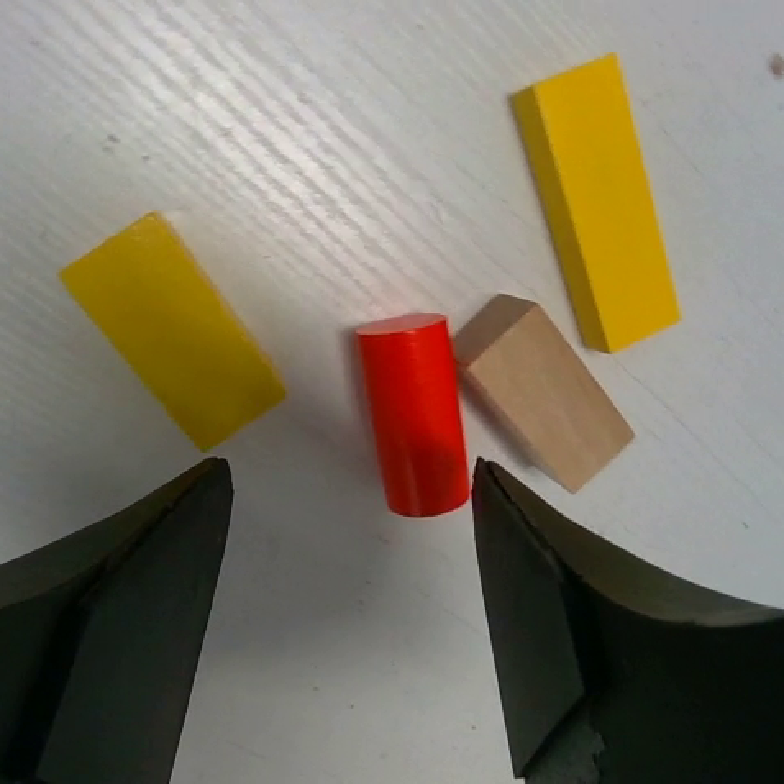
(1) Does nudging the yellow block seen at <576, 118> toward the left edge of the picture mean closing in on the red cylinder seen at <407, 353> sideways?
Solution: Yes
(2) Which would a vertical shutter slit moving right-to-left across the frame expose last, the red cylinder seen at <407, 353> or the yellow block seen at <576, 118>?
Solution: The red cylinder
(3) Would a sideways shift to the camera's left take the gripper toward or away from the wood block seen at <517, 360>?
Solution: Away from
(4) Suppose the image is a map with north at the top. Is the red cylinder seen at <407, 353> north of the yellow block seen at <576, 118>?
Solution: No
